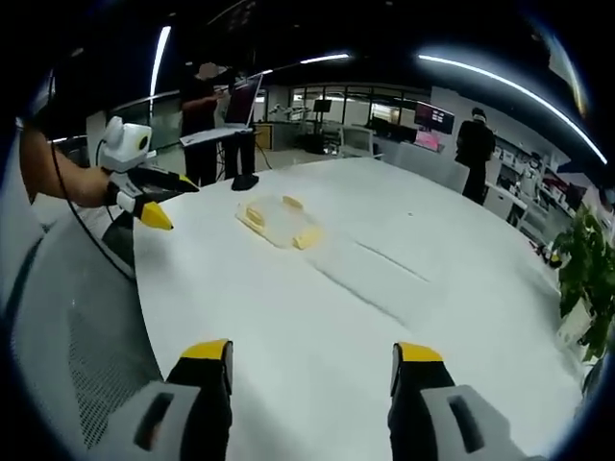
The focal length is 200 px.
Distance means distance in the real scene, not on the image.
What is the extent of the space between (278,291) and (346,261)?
12.0 centimetres

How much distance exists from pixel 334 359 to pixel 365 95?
18.193ft

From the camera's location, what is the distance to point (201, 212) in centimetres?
41.7

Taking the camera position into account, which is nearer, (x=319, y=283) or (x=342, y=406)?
(x=342, y=406)

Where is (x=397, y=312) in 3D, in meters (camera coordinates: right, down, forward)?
(0.116, 0.089, 0.239)

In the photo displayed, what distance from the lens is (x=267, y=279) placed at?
0.273 meters

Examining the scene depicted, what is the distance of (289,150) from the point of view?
443.1 centimetres

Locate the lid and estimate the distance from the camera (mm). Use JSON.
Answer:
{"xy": [279, 221], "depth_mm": 397}

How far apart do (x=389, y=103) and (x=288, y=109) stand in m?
2.559

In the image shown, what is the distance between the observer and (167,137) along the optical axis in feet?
11.688

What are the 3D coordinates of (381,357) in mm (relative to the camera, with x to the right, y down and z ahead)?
(80, 124, 188)

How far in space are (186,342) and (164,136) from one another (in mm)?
5507

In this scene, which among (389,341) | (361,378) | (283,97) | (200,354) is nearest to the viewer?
(200,354)

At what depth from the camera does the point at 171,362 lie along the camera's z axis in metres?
0.156

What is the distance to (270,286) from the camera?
10.40 inches

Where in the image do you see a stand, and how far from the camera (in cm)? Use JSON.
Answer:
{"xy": [213, 135], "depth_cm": 60.4}

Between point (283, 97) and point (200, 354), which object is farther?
point (283, 97)

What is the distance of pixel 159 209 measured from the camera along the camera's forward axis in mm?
210

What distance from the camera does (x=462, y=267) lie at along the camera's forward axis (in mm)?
321
